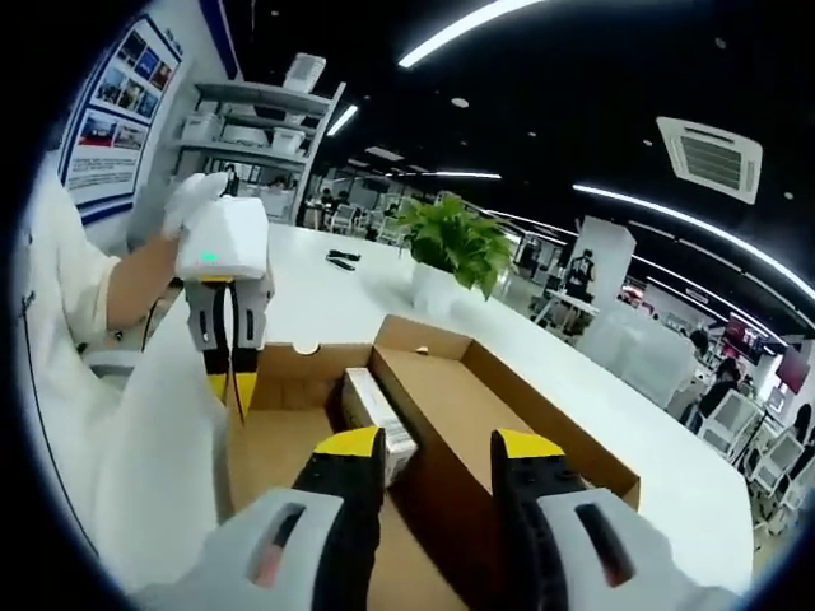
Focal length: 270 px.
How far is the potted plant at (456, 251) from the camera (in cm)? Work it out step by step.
Actual span ≈ 26.7 cm
Edge pixels: (415, 259), (510, 242)
Span in the image = √((510 - 415)² + (259 - 242)²) = 97 px
Distance = focal length · actual span / span in the image = 270 · 26.7 / 97 = 74.3 cm
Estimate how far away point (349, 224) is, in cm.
495.1
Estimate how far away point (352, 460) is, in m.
0.07
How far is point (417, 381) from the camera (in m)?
0.27
